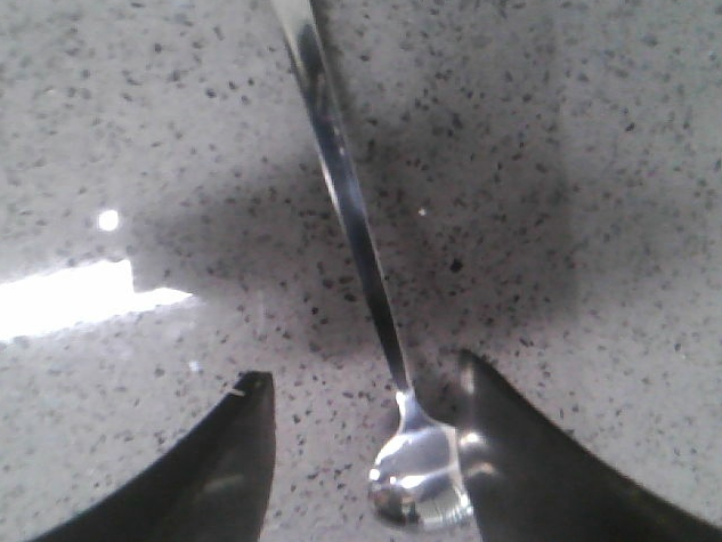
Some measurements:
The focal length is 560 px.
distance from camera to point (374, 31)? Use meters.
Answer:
0.133 m.
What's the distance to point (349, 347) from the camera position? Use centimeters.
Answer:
15.4 cm.
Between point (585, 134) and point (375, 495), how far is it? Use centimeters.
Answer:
11.6 cm.
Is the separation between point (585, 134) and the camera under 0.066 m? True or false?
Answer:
False.
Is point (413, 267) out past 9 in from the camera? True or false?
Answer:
False.
